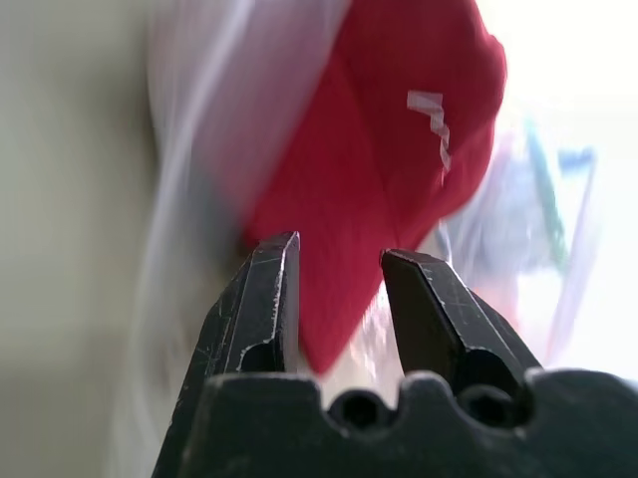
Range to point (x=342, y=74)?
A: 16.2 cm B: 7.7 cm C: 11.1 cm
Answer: A
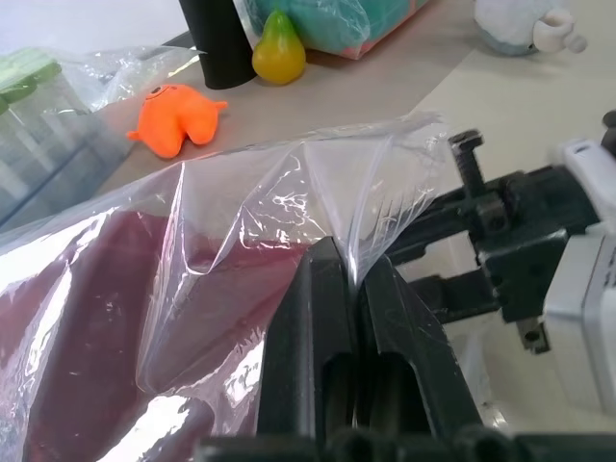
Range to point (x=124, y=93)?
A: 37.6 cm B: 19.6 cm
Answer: A
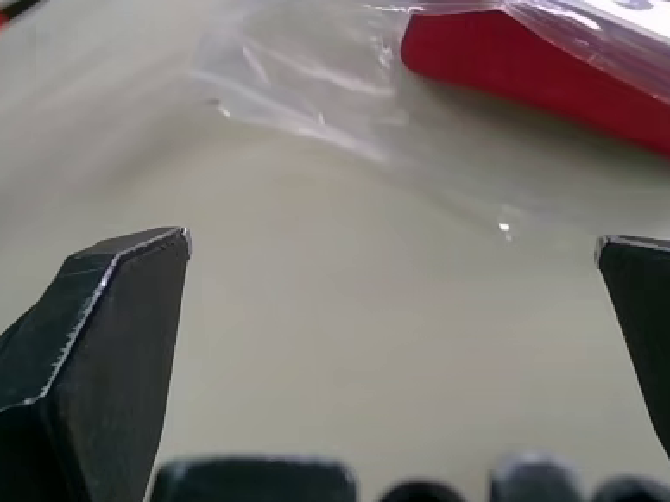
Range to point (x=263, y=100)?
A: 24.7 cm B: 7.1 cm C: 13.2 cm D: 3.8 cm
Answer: A
